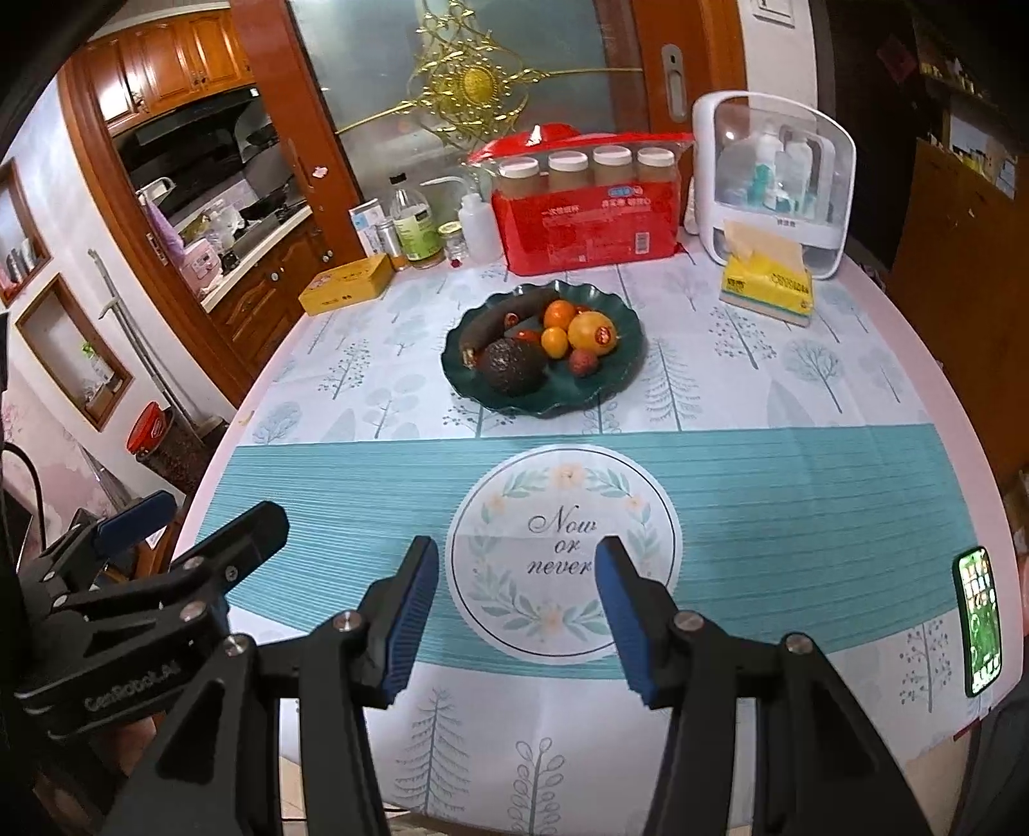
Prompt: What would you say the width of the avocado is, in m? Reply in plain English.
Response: Looks like 0.071 metres.

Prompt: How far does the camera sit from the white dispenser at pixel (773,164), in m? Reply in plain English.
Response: Around 0.407 metres.

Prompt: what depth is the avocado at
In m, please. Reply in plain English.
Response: It's roughly 0.393 metres from the lens.

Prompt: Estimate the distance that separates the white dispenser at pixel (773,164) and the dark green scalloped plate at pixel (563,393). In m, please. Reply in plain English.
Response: They're about 0.533 metres apart.

